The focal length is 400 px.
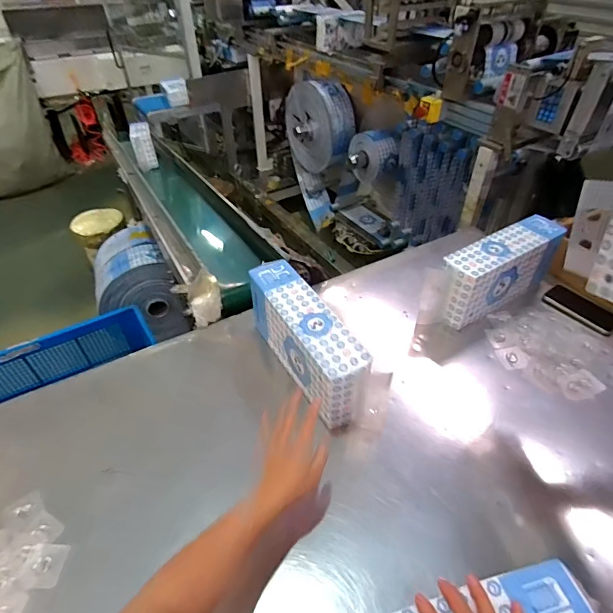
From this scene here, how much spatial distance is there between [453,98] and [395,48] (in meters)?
0.399

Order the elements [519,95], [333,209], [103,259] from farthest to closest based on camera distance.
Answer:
[333,209]
[103,259]
[519,95]

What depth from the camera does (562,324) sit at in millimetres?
919

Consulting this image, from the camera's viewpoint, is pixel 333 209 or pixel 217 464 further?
pixel 333 209

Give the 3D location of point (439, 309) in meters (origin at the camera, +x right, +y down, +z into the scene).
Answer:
(0.307, 0.008, 0.928)

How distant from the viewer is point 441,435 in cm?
74.1

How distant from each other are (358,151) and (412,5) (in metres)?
0.629

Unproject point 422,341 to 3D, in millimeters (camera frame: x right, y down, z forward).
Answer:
(289, 88, 996)

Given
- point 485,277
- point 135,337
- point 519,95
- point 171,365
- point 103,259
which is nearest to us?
point 485,277

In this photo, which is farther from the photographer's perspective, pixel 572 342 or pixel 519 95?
pixel 519 95

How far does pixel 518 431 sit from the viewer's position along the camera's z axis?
0.818 meters

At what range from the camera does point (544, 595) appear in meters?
0.435

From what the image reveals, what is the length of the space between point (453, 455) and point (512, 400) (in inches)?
8.37

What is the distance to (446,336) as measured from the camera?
959mm

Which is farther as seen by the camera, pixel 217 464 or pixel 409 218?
pixel 409 218

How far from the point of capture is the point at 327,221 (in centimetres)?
248.8

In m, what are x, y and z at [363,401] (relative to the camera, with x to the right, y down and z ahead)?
(0.102, 0.170, 0.715)

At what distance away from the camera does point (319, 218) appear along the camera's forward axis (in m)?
2.558

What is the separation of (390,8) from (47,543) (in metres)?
1.867

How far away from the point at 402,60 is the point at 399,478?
1.653 m

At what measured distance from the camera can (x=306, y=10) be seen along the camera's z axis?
2147 mm

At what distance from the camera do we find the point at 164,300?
1892 millimetres

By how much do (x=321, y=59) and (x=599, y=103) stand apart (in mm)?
1287
